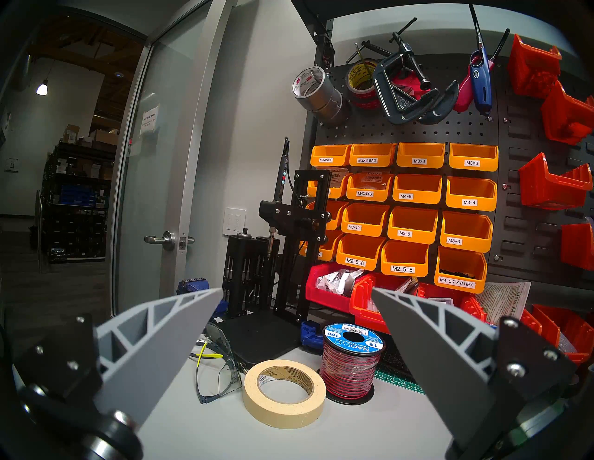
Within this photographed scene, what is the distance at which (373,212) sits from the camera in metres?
0.496

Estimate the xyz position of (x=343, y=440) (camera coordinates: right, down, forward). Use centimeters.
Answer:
(5.7, 25.2, 23.2)

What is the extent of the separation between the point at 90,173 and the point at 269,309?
13.345 ft

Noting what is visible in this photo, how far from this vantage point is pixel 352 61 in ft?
2.169

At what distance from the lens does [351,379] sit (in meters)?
0.304

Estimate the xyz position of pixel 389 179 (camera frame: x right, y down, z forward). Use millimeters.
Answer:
(199, -111, 470)

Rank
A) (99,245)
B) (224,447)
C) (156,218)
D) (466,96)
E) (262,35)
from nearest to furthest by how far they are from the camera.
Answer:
(224,447)
(466,96)
(262,35)
(156,218)
(99,245)

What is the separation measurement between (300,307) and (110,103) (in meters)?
5.663

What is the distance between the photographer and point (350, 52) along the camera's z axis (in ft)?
2.227

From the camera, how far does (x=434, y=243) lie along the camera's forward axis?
431 mm

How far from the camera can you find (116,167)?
4.545 feet

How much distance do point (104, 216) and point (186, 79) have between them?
3319 millimetres

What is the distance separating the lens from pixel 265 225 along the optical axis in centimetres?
85.4

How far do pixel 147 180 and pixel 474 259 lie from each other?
4.813 ft

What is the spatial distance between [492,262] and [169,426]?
617mm

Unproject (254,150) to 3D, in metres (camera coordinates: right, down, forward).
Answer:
(-0.170, -0.328, 0.896)

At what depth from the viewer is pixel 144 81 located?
1.348m

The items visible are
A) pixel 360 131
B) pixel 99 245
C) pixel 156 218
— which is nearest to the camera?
pixel 360 131

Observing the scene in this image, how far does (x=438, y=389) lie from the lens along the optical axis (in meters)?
0.063

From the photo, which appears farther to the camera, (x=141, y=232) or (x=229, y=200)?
(x=141, y=232)

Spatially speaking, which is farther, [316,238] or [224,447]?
[316,238]

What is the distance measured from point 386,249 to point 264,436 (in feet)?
1.285

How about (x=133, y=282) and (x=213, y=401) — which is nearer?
(x=213, y=401)
